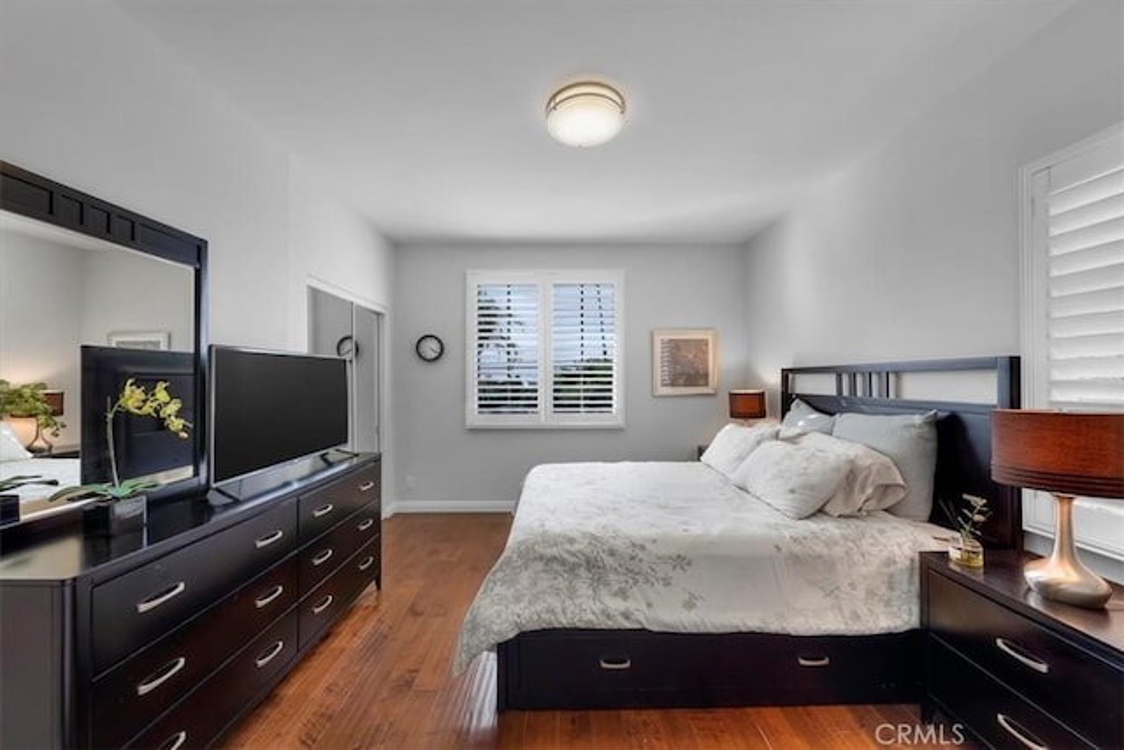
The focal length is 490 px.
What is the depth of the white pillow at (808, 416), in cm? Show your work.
Endpoints: (787, 411), (832, 432)
Physical size ≈ 32.1 cm
Size in the image = √((832 − 787)² + (432 − 411)²) = 50 px
Distance from the camera = focal length × physical size / size in the image = 490 × 32.1 / 50 = 314.6 cm
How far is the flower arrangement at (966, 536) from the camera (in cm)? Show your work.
Endpoints: (963, 493), (975, 568)
Physical size ≈ 27.5 cm
Size in the image = √((975 − 963)² + (568 − 493)²) = 76 px
Distance from the camera = focal length × physical size / size in the image = 490 × 27.5 / 76 = 177.3 cm
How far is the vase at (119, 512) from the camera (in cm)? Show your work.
Endpoints: (83, 522), (147, 511)
Physical size ≈ 19.8 cm
Size in the image = √((147 − 83)² + (522 − 511)²) = 65 px
Distance from the camera = focal length × physical size / size in the image = 490 × 19.8 / 65 = 149.3 cm
